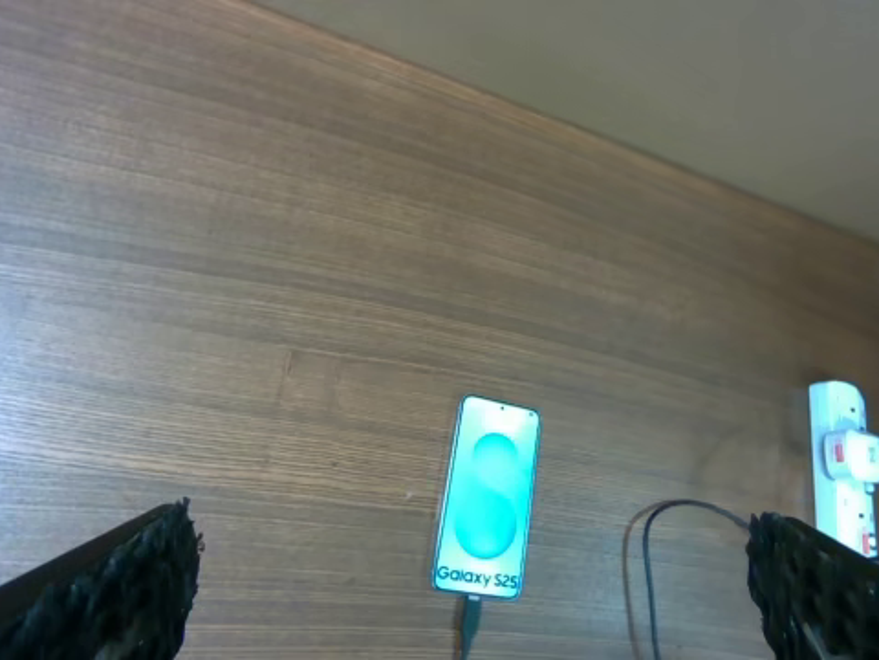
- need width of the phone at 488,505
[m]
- approx. 0.070m
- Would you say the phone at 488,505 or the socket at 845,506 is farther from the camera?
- the socket
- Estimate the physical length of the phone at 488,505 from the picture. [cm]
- approx. 14.4cm
